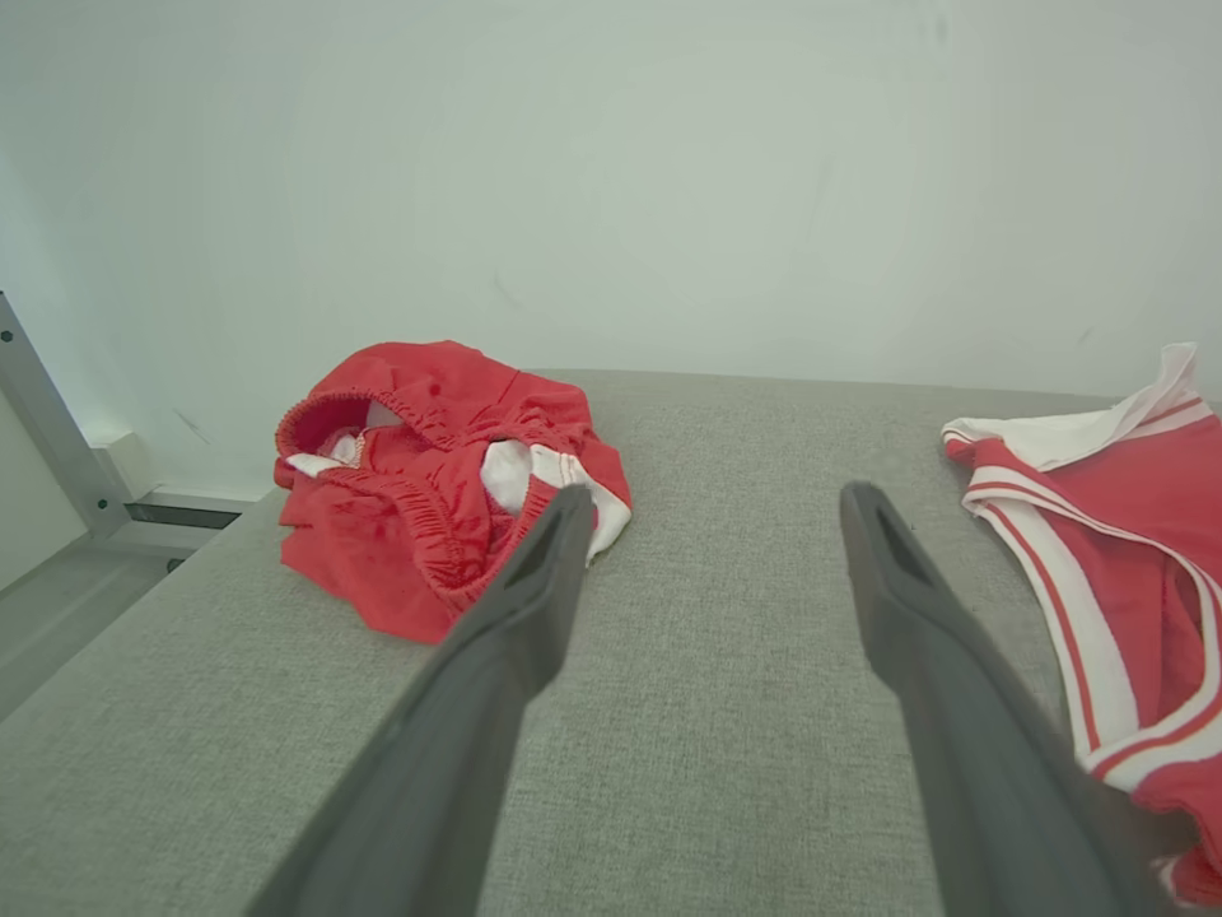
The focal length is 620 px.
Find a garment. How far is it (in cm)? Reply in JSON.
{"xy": [433, 441], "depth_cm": 31.1}
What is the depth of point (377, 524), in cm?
27.0
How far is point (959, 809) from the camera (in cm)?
6.7
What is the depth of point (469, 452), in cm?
28.2
